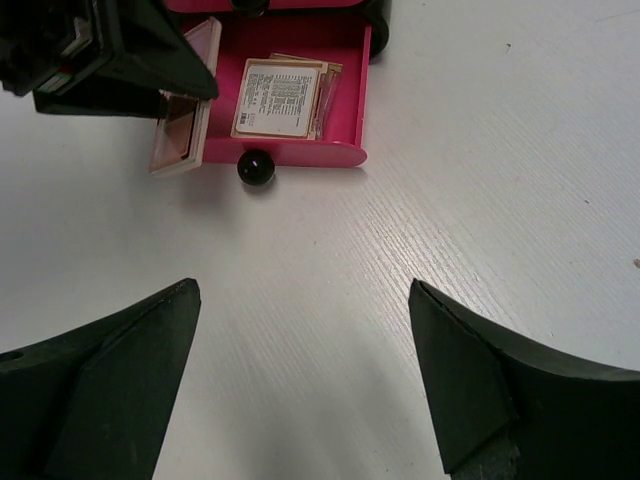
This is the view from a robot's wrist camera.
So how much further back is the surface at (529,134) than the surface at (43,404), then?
roughly 25.0 cm
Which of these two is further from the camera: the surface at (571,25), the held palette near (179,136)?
the surface at (571,25)
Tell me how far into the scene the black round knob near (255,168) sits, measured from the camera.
roughly 31.3 cm
